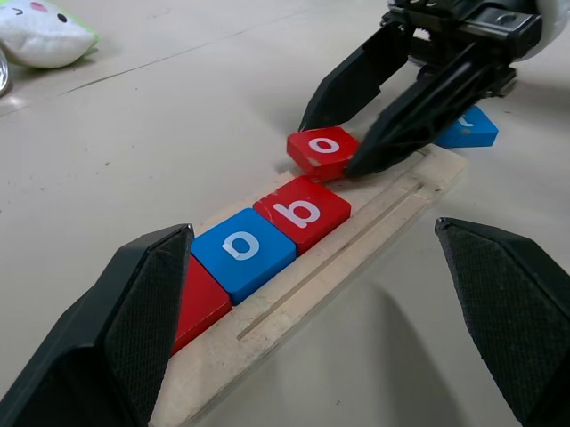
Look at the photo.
To reach the red block at (x=304, y=209) starting at the red tile at (x=207, y=304), which would be the wrong way to move in the image, left or right?

Left

To grab the red block at (x=304, y=209) from the side while staying clear of the red tile at (x=207, y=304), approach from its left or right side, camera's view?

Right

If you spun the picture half a turn, which of the red tile at (x=207, y=304) or the red block at (x=304, y=209) would sit lower in the frame?

The red block

